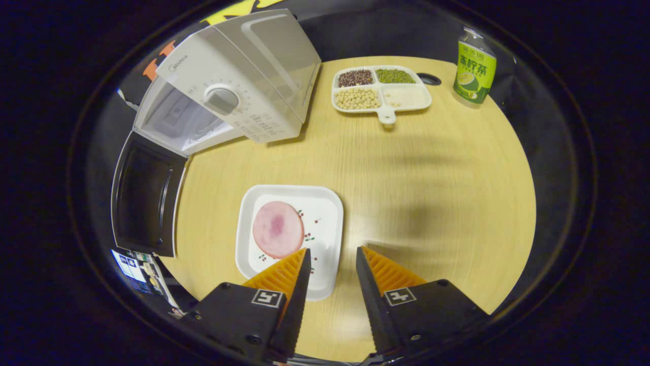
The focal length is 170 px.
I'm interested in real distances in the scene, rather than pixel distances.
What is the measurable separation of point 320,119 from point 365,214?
0.17m

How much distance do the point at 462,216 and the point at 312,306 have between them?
224mm

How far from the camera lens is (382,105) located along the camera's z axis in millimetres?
190

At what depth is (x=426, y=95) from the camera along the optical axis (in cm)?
18.2

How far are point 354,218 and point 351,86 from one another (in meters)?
0.23

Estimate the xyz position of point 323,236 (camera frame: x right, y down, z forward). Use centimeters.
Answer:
(-0.3, 6.3, 17.7)

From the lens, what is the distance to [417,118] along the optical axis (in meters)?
0.18

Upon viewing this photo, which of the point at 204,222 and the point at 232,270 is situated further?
the point at 204,222

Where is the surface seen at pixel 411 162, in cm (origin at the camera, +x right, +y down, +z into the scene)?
(10.1, -3.3, 17.2)

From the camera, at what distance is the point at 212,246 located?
235 millimetres

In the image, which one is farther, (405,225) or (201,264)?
(201,264)

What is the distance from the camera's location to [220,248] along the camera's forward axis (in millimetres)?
227

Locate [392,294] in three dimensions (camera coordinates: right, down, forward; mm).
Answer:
(37, 67, 66)

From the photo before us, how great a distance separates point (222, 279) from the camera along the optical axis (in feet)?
0.69

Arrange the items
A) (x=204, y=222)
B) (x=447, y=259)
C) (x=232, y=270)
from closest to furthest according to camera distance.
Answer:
(x=447, y=259), (x=232, y=270), (x=204, y=222)

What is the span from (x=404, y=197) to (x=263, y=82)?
8.07 inches

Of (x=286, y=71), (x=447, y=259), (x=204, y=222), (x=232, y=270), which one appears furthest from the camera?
(x=204, y=222)

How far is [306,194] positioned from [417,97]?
234 mm

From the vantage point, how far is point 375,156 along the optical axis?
0.19 m

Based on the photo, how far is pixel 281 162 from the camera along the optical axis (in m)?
0.23

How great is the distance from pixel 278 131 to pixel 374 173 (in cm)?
13.4

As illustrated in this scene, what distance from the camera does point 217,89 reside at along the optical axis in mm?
101
